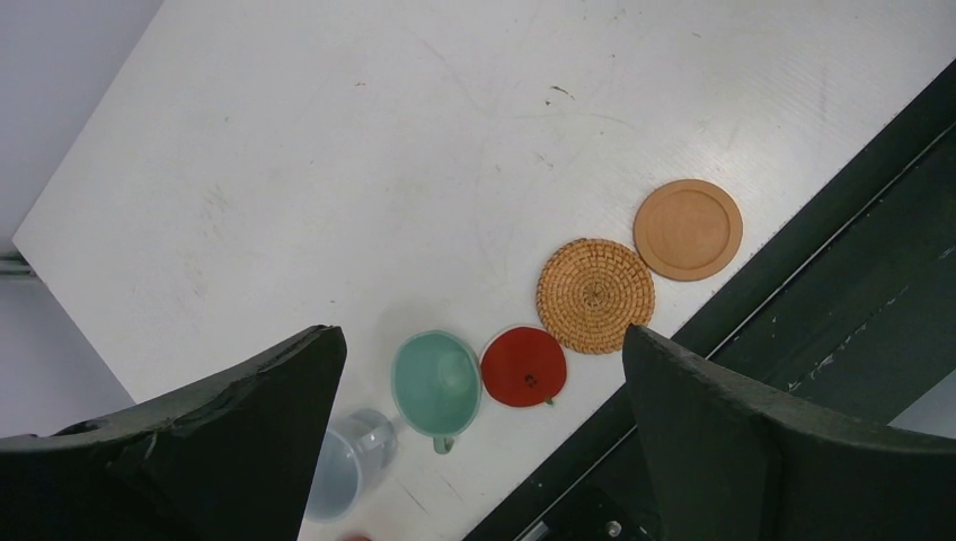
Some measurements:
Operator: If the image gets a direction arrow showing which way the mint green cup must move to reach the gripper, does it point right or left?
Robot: right
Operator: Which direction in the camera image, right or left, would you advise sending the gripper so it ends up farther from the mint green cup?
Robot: right
